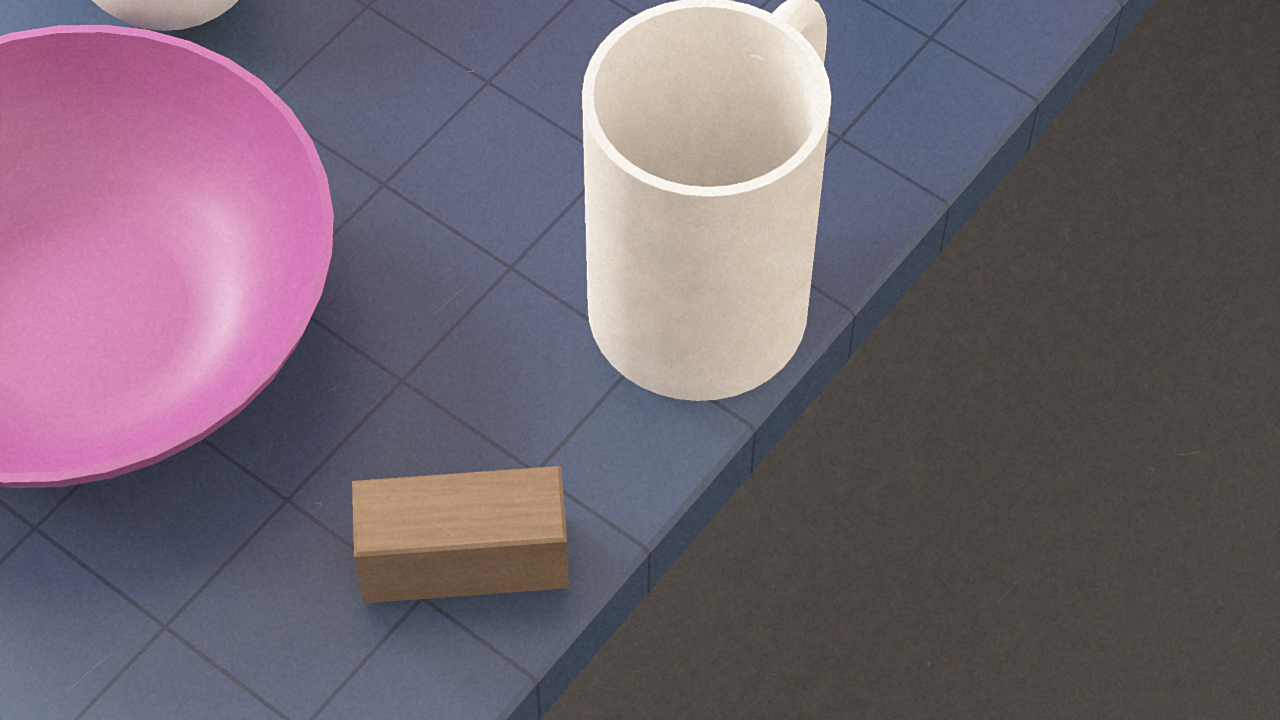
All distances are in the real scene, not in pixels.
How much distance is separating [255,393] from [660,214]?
133 mm

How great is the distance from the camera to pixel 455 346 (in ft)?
2.588

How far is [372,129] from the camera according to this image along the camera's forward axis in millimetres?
833

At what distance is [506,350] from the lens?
2.585ft

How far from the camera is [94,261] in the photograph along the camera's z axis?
800mm

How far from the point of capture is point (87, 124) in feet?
2.664

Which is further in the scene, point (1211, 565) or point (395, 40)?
point (1211, 565)

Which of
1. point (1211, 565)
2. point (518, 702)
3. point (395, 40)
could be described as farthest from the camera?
point (1211, 565)

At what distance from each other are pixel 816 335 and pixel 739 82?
3.56 inches

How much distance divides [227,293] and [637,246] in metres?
0.150

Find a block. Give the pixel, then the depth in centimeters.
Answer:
(460, 534), 71.8 centimeters

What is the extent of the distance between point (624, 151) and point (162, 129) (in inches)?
6.17

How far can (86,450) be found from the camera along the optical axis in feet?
2.484

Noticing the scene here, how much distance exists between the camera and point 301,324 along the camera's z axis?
0.740m

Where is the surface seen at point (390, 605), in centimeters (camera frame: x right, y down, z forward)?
(-7.4, 7.2, 74.1)

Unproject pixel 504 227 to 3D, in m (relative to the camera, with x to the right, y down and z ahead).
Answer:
(-0.044, -0.043, 0.813)

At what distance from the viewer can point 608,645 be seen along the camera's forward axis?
1415mm

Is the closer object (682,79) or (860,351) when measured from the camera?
(682,79)
